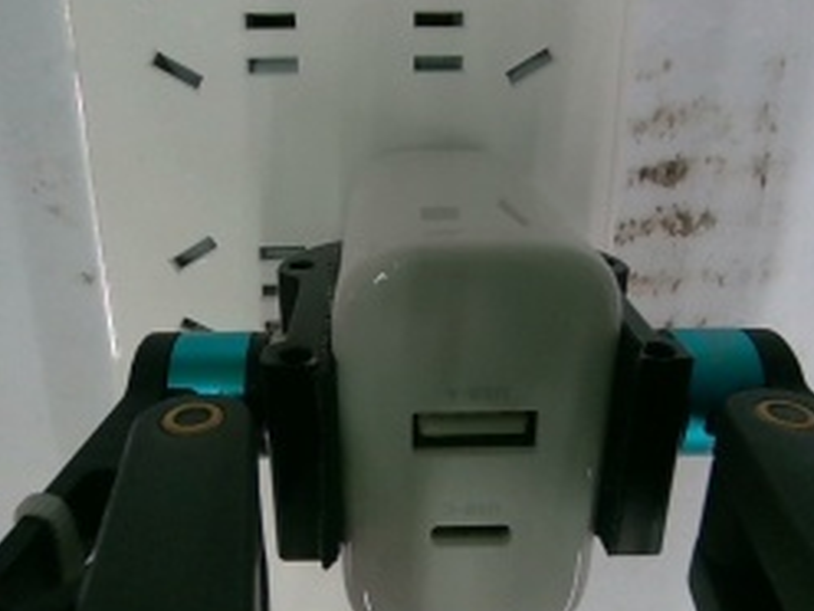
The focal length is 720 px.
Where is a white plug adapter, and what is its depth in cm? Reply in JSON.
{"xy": [477, 297], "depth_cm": 7.7}
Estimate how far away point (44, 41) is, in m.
0.130
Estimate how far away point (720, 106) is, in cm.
14.3
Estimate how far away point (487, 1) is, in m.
0.107
